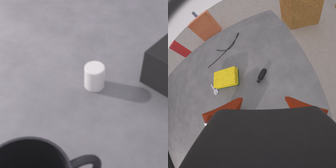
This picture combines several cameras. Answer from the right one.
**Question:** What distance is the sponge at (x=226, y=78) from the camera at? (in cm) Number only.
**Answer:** 28.9

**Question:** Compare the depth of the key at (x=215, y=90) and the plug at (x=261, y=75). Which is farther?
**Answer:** key

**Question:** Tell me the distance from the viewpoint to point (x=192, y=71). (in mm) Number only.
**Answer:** 422

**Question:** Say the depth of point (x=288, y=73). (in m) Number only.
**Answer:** 0.258

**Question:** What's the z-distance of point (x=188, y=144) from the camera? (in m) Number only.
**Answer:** 0.328

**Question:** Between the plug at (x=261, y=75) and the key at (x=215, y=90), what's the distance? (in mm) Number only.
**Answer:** 186

